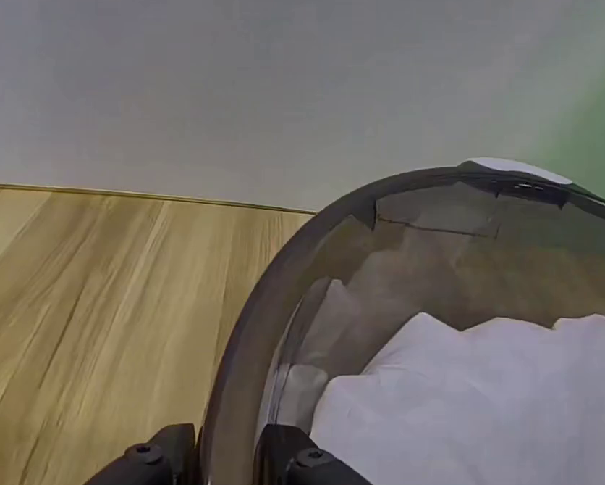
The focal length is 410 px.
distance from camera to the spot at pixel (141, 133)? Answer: 39.4 cm
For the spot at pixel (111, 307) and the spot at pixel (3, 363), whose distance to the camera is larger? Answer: the spot at pixel (111, 307)
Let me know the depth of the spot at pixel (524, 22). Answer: 35.4 cm
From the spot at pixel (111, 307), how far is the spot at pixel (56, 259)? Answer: 8.7 cm
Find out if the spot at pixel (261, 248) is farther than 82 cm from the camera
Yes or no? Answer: no
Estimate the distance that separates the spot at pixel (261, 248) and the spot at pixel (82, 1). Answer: 30.1 cm
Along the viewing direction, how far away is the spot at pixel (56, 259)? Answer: 33.0 cm
